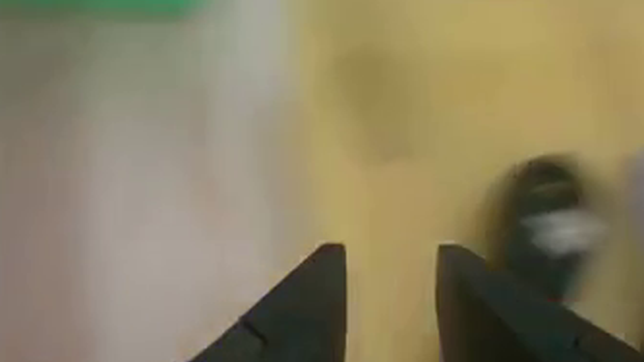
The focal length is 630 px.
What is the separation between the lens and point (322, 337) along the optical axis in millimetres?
72

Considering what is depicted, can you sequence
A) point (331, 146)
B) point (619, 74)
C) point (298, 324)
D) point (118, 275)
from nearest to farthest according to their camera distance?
1. point (298, 324)
2. point (118, 275)
3. point (331, 146)
4. point (619, 74)

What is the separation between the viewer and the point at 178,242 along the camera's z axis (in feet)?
0.718

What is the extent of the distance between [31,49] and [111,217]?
74 mm

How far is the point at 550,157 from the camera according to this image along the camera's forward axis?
0.243 meters

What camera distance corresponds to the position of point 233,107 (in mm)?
237

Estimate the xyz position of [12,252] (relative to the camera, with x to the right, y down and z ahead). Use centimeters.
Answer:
(-10.3, 2.4, 21.1)

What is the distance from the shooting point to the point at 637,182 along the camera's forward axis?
0.802 feet

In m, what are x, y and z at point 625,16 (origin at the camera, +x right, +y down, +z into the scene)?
(0.130, -0.070, 0.263)

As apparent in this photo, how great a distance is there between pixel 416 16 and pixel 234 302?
0.410 feet

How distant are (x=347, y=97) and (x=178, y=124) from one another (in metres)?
0.064

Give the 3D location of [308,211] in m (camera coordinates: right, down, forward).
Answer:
(-0.005, 0.011, 0.228)

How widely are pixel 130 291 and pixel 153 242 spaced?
18 mm

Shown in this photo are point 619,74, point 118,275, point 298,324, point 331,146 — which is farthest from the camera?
point 619,74

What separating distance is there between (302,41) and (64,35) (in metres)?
0.091

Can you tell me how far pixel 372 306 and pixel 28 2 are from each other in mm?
174

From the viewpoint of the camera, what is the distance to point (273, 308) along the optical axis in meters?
0.079

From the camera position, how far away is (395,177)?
0.234m

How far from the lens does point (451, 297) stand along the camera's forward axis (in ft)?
0.312

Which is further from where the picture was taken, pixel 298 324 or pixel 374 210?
pixel 374 210

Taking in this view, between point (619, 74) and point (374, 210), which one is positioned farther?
point (619, 74)

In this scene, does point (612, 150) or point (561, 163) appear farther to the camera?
point (612, 150)

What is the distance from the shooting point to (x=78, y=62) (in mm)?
236
